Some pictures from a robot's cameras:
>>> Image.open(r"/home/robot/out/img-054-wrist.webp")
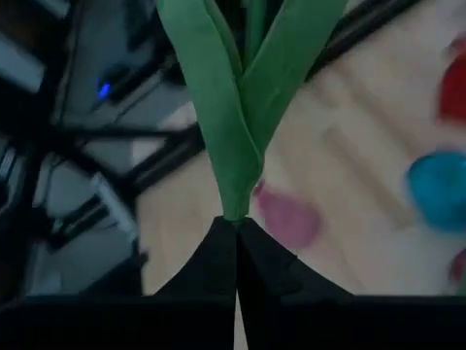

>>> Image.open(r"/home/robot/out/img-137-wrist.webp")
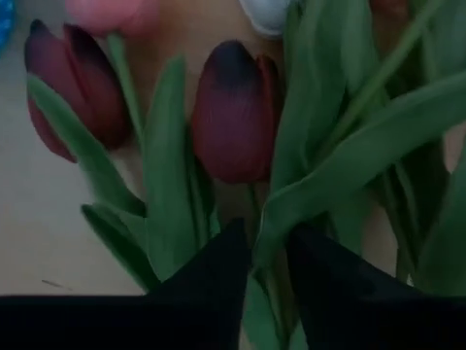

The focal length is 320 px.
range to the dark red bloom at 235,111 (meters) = 0.10
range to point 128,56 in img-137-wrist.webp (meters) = 0.13
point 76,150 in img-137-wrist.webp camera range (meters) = 0.11
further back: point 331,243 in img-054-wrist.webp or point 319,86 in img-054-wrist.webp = point 319,86 in img-054-wrist.webp
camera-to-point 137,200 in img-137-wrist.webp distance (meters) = 0.12
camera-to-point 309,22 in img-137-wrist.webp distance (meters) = 0.09
